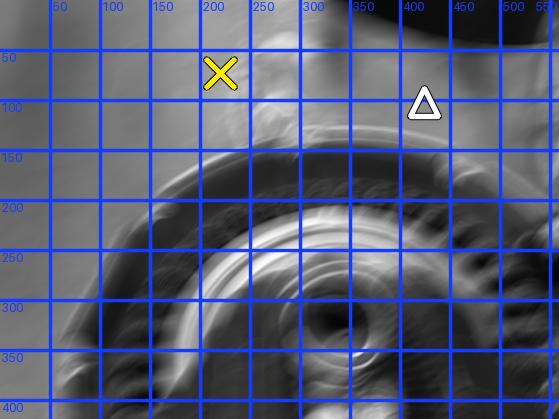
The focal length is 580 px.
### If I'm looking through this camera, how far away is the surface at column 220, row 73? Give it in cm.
Estimated at 19.5 centimeters.

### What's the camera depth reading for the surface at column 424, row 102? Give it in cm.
About 17.6 centimeters.

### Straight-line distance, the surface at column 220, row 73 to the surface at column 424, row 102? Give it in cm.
About 6.6 centimeters, straight-line.

